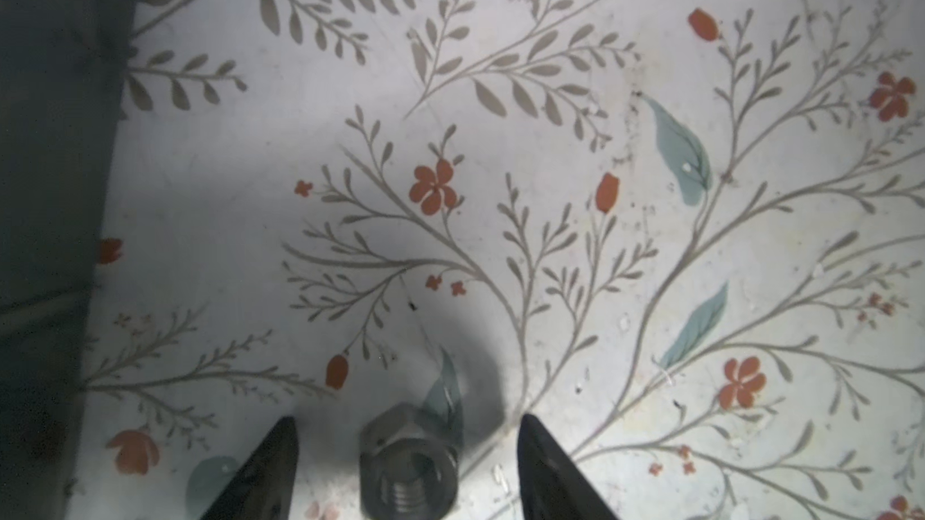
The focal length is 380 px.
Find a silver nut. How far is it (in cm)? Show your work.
Location: (408, 444)
Endpoints: (360, 467), (456, 469)
Size in pixels = √((456 − 360)² + (469 − 467)²) = 96 px
Real size ≈ 2.3 cm
Depth = focal length × real size ÷ size in pixels = 380 × 2.3 ÷ 96 = 9.1 cm
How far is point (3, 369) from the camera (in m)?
0.066
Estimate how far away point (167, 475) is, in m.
0.095
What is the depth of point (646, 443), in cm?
11.0
